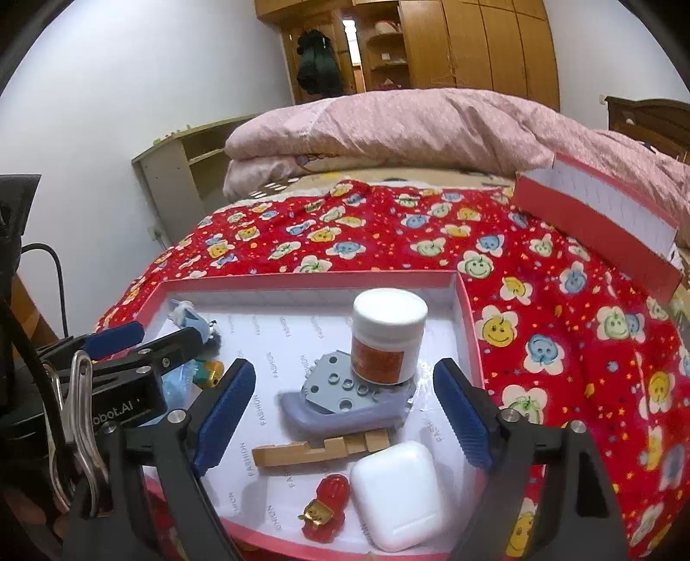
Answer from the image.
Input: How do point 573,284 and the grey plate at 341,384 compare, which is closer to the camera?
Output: That would be the grey plate at 341,384.
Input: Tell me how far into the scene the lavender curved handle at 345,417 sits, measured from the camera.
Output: Estimated at 5.0 inches.
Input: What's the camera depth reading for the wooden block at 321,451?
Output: I'd say 4.7 inches.
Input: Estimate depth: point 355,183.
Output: Roughly 16.1 inches.
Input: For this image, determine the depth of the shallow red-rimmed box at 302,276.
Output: Estimated at 7.8 inches.
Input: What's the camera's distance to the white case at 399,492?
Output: Looks like 3.7 inches.
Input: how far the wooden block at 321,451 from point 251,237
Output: I get 12.2 inches.
